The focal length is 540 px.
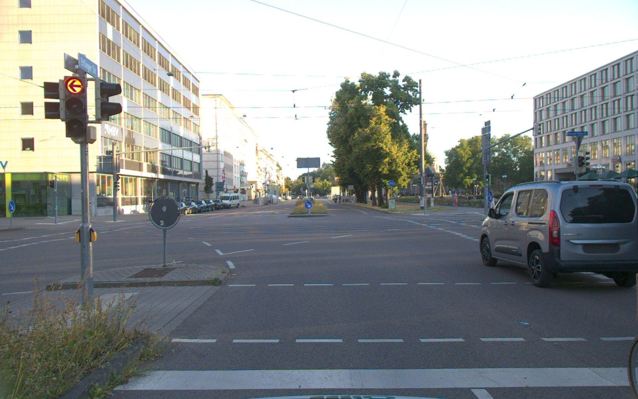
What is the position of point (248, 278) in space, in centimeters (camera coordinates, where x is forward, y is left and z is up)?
(1055, 149, -154)

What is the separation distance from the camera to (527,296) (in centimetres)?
864

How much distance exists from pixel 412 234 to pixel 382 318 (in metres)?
13.4

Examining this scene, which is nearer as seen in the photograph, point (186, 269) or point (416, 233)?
point (186, 269)

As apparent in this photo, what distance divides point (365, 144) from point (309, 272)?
162 feet

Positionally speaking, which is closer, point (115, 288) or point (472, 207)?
point (115, 288)

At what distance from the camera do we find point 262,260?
526 inches

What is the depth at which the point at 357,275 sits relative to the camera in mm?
10979

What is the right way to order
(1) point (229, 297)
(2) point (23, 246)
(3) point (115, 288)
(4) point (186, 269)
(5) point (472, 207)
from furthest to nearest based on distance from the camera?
(5) point (472, 207), (2) point (23, 246), (4) point (186, 269), (3) point (115, 288), (1) point (229, 297)

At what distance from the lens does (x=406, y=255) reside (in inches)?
567

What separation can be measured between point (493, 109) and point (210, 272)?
1968 centimetres

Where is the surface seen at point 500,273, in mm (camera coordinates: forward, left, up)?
(11273, -3707, -1539)

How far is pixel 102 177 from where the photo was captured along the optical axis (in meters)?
54.9

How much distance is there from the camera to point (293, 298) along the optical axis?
8.49m

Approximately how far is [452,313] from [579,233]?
258cm

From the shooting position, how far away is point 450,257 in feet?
45.5

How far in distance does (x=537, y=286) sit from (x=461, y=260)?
361cm

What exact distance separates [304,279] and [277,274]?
85 centimetres

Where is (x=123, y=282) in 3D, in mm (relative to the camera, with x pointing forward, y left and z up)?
(9774, 3656, -1492)

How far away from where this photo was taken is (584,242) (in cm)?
866

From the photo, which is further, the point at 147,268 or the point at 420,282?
the point at 147,268

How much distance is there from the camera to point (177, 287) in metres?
9.53

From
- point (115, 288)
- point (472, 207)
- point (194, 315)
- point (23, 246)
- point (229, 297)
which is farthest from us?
point (472, 207)
